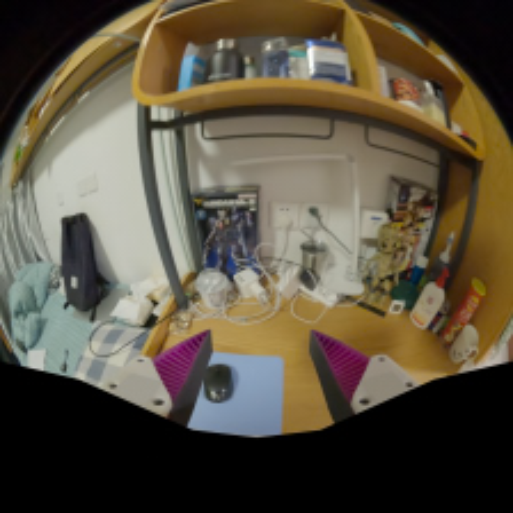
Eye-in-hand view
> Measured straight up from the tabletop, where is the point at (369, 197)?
11.2 inches
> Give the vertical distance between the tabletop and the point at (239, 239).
6.5 inches
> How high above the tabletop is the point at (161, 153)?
17.5 inches
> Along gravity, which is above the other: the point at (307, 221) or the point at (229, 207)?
the point at (229, 207)
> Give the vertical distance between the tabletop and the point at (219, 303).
1.0 inches
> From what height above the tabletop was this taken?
17.2 inches
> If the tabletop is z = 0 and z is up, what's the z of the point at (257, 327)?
0.0 inches
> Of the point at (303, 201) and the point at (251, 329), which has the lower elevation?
the point at (251, 329)
